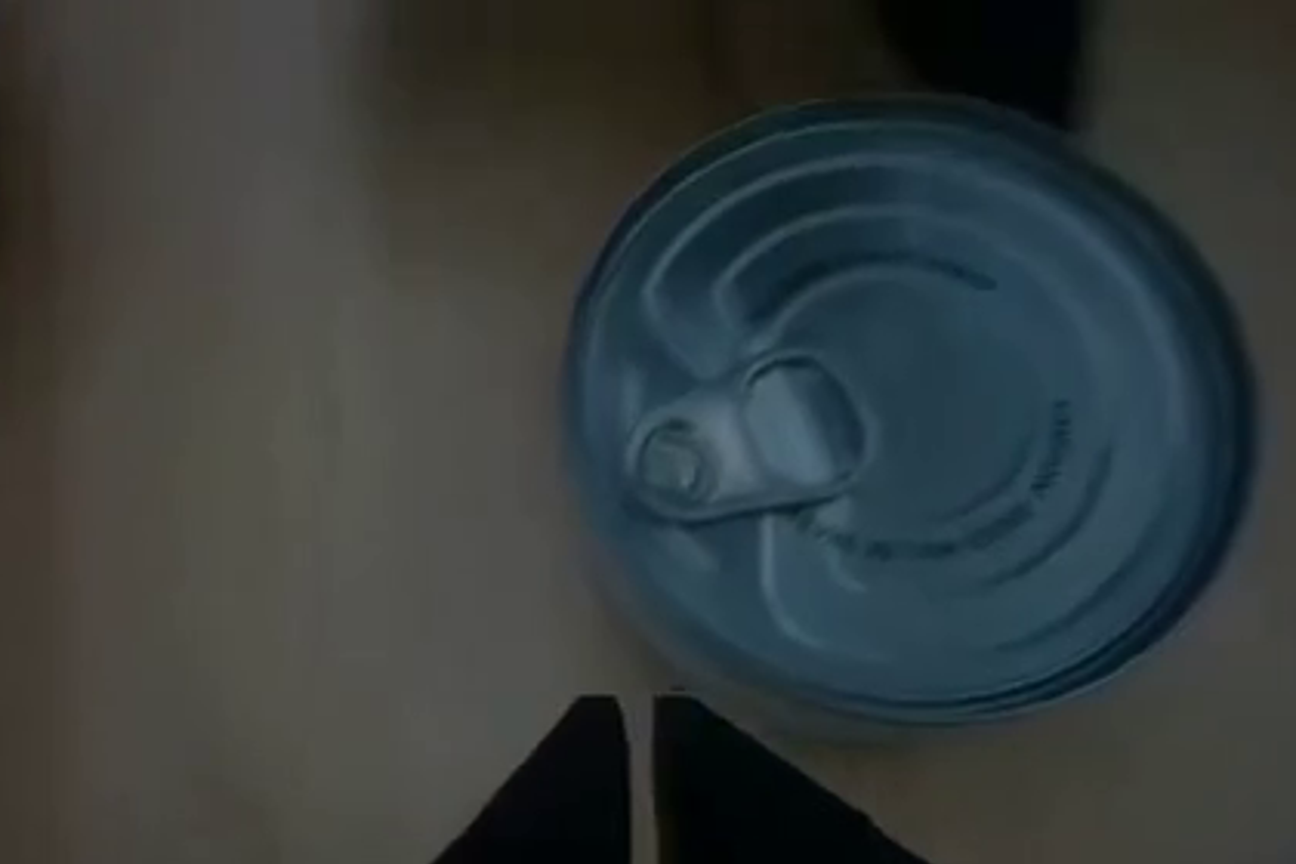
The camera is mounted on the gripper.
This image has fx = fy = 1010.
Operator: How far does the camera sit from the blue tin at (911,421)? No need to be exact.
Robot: Roughly 13 centimetres.
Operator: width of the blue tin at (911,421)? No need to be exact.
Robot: It's about 9 centimetres across.
